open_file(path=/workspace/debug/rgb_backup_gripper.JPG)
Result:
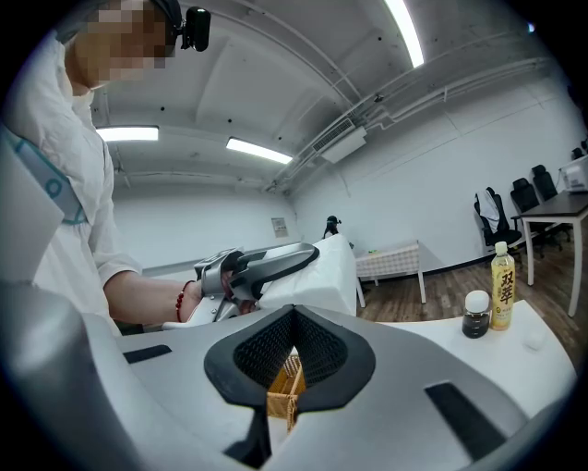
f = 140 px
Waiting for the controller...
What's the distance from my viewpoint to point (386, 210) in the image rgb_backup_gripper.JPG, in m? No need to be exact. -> around 2.3 metres
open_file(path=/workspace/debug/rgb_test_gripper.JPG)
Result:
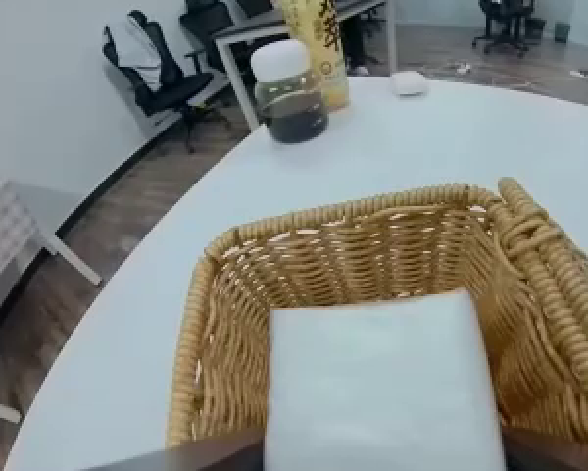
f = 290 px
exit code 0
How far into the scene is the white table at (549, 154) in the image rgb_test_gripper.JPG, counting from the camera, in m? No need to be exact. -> around 0.2 metres
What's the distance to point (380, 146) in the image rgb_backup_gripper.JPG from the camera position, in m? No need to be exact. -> around 2.2 metres
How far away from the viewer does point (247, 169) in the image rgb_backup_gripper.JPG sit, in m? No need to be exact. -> around 2.9 metres
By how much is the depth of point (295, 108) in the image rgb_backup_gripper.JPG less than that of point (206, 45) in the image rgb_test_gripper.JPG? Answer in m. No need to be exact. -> 0.7 metres
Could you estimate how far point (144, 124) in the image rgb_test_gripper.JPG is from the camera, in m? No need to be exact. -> around 2.5 metres
